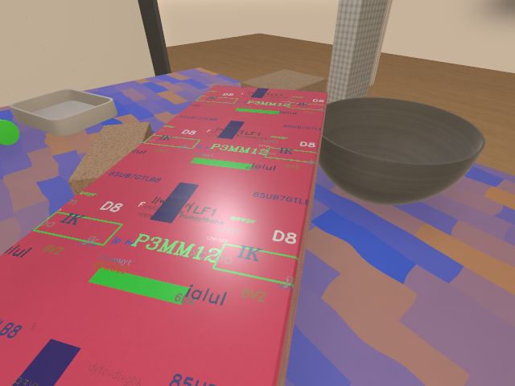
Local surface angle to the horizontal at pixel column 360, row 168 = 85°
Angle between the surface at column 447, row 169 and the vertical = 1°
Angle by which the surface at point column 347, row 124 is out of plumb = 19°
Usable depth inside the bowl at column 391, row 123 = 6 centimetres
